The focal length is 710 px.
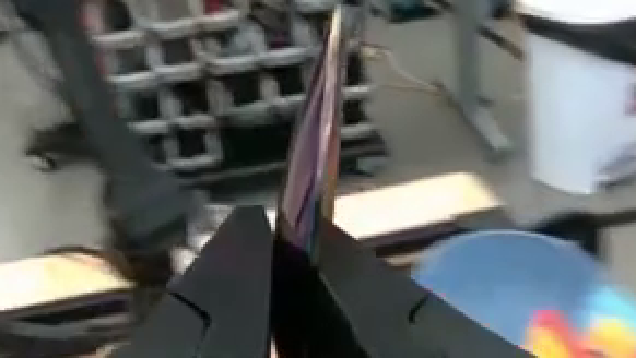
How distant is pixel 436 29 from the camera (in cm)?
362.0

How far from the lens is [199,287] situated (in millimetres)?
76

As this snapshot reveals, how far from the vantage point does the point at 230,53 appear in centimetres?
221.5

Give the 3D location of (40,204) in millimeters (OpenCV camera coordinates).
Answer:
(-974, 92, 2375)

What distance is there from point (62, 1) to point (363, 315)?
590 mm

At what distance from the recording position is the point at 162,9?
7.075ft

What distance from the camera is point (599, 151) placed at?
89.92 inches

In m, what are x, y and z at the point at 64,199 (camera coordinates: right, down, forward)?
(-0.893, 0.076, 2.395)

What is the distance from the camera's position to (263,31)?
2.25m

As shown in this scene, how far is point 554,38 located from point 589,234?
1.50 metres

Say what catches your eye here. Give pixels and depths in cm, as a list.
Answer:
- thin flat strip (311, 132): 9.5 cm

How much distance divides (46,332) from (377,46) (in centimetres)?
298.6

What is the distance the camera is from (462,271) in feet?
2.24

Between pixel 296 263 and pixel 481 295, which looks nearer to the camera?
pixel 296 263

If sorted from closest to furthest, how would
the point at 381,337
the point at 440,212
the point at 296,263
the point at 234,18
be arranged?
1. the point at 381,337
2. the point at 296,263
3. the point at 440,212
4. the point at 234,18

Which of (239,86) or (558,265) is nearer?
(558,265)

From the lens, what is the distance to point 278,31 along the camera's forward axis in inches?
89.49

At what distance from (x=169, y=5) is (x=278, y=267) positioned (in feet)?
7.19
